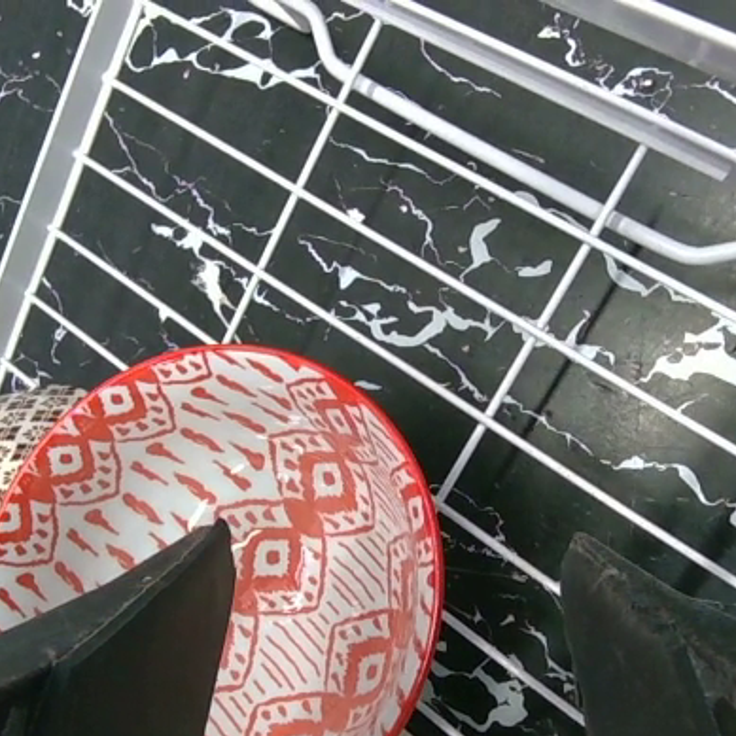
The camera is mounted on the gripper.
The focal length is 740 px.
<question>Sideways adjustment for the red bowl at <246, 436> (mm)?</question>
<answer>43 millimeters to the left.</answer>
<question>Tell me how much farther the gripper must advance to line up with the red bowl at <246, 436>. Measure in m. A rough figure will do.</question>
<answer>0.06 meters.</answer>
